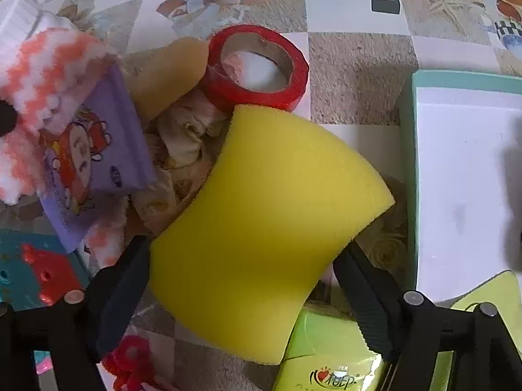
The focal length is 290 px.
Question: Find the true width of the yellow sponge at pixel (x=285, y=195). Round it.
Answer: Roughly 6 centimetres.

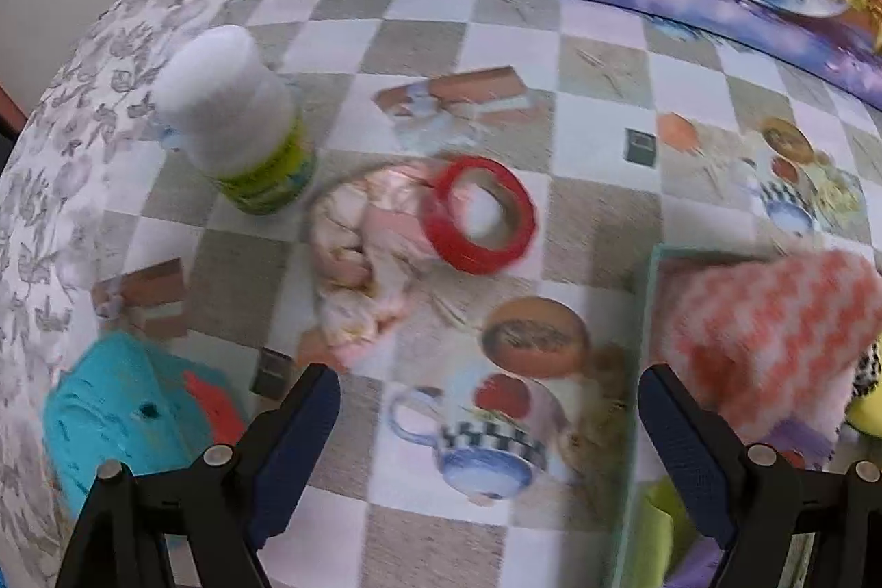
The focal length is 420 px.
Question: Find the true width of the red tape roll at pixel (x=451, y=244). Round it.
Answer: Roughly 5 centimetres.

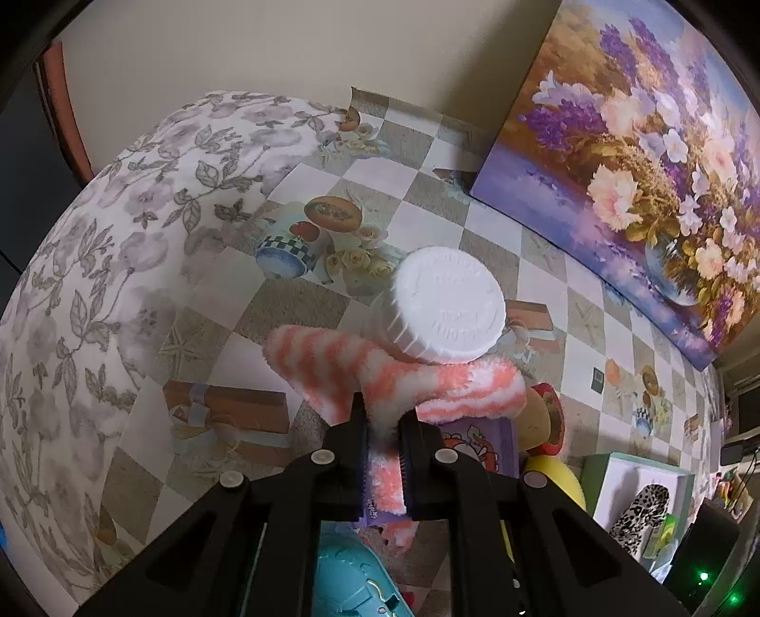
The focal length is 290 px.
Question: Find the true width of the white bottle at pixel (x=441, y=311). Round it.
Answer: Roughly 5 centimetres.

